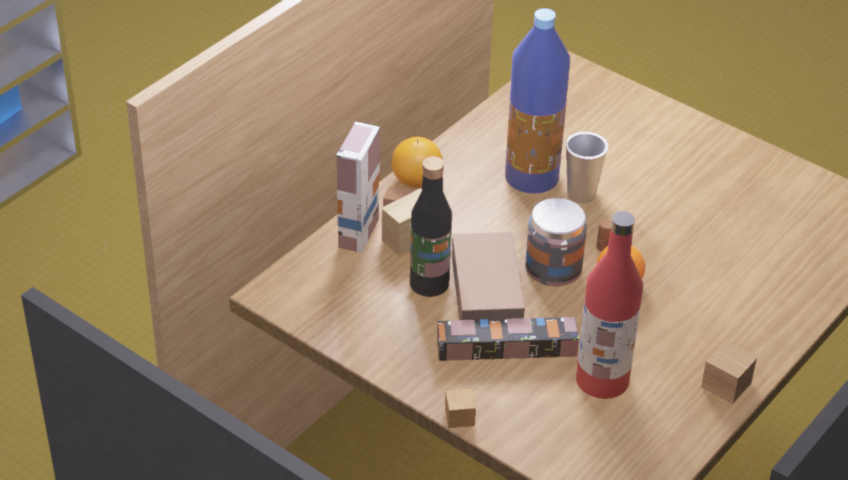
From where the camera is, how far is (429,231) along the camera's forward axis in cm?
246.0

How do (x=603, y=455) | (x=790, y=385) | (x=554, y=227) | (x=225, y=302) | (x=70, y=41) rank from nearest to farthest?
(x=603, y=455), (x=554, y=227), (x=225, y=302), (x=790, y=385), (x=70, y=41)

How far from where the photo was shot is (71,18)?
166.12 inches

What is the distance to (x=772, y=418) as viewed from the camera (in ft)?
10.753

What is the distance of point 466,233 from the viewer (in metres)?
2.578

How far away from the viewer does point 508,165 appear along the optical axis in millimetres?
2724

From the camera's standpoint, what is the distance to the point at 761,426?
3262 mm

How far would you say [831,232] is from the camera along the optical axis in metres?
2.673

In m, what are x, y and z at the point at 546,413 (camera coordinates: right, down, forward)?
(0.169, 0.240, 2.377)

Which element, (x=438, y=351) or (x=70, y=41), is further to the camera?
(x=70, y=41)

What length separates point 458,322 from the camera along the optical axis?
245.5cm

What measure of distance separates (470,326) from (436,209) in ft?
0.570

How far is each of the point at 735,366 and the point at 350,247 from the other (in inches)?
24.15

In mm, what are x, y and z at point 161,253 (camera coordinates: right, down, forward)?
(-398, 20, 2608)

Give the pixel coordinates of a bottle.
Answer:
[537, 108]

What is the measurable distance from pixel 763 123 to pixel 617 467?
182.9 centimetres

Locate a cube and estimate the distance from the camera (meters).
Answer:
(728,372), 2.371 meters

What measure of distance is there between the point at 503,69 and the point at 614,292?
6.199ft

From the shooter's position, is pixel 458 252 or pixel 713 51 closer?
pixel 458 252
